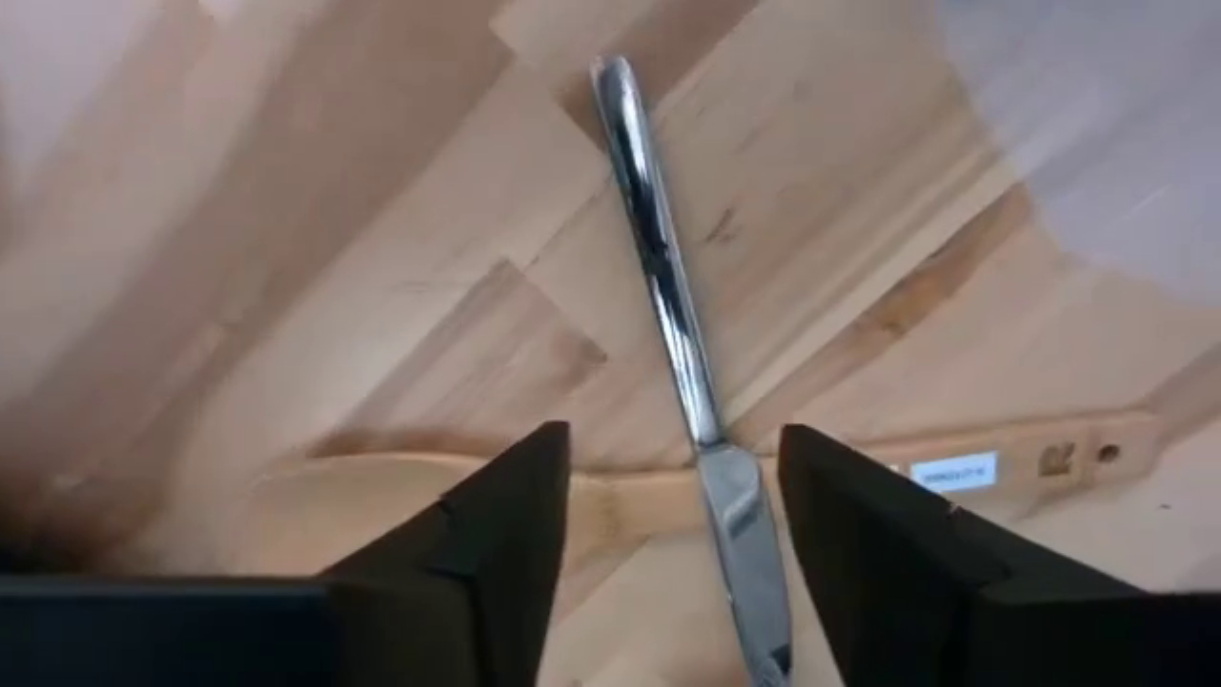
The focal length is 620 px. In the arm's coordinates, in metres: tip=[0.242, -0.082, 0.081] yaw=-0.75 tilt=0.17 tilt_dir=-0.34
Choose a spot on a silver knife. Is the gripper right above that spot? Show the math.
Silver knife: pixel (672, 353)
Where the gripper would land: (604, 331)
Error right in the image ≈ 0.022 m
Error up in the image ≈ -0.007 m
Image right, in the arm's axes = (cos(yaw), sin(yaw)) = (cos(-0.75), sin(-0.75)) = (0.732, -0.682)
Image up, in the arm's axes = (-sin(yaw), cos(yaw)) = (0.682, 0.732)
Move = error right × image right + error up × image up = 0.022 × (0.732, -0.682) + (-0.007) × (0.682, 0.732) = (0.011, -0.020) m
Target = tip + move = (0.242, -0.082) + (0.011, -0.020) = (0.253, -0.102) m
Length of the move = √(0.011² + (-0.020)²) = 0.023 m
Lined up (within 0.02 m)? 0.023 ≥ 0.02, so no
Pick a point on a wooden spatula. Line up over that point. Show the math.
Wooden spatula: pixel (630, 500)
Where the gripper would land: (604, 331)
Error right in the image ≈ 0.009 m
Error up in the image ≈ -0.059 m
Image right, in the arm's axes = (cos(yaw), sin(yaw)) = (cos(-0.75), sin(-0.75)) = (0.732, -0.682)
Image up, in the arm's axes = (-sin(yaw), cos(yaw)) = (0.682, 0.732)
Move = error right × image right + error up × image up = 0.009 × (0.732, -0.682) + (-0.059) × (0.682, 0.732) = (-0.034, -0.049) m
Target = tip + move = (0.242, -0.082) + (-0.034, -0.049) = (0.208, -0.131) m
Length of the move = √((-0.034)² + (-0.049)²) = 0.060 m
Already lined up (within 0.02 m)? 0.060 ≥ 0.02, so no
